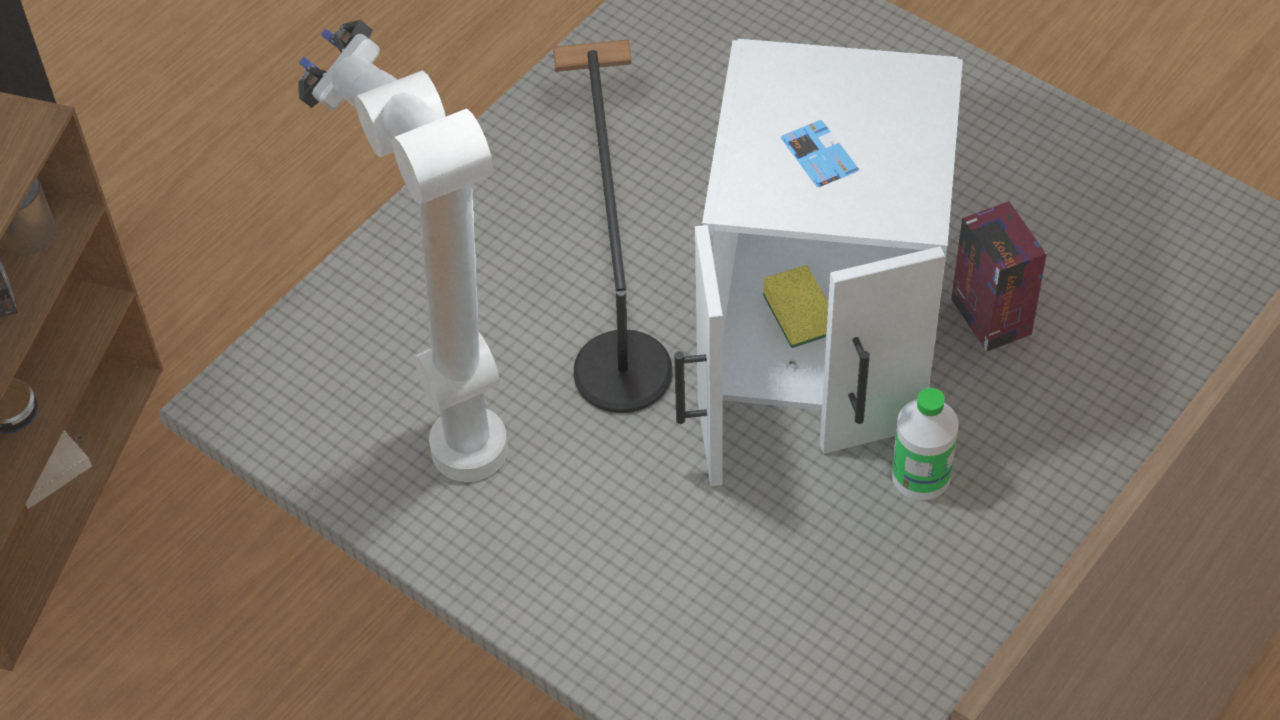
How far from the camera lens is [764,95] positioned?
8.367 ft

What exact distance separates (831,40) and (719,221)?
694mm

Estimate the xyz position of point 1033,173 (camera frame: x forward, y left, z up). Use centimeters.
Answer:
(290.3, -50.7, 24.0)

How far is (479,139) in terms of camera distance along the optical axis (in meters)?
2.134

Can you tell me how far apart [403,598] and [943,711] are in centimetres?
127.4

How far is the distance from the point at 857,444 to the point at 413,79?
69.9 centimetres

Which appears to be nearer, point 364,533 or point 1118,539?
point 1118,539

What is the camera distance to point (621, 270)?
8.224ft

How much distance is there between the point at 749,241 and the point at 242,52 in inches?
67.04

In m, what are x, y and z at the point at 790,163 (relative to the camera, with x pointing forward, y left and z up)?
(2.489, -0.166, 0.217)

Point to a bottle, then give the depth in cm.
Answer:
(924,446), 252.7 cm

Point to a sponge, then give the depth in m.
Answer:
(797,305), 2.730 m

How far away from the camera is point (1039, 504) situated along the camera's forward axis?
2.606 m

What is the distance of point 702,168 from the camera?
9.595ft

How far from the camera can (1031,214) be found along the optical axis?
9.392ft

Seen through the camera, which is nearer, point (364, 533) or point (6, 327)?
point (364, 533)

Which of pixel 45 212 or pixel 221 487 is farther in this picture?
pixel 221 487

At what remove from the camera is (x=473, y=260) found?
91.05 inches

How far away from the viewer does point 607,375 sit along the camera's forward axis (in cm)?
271.1
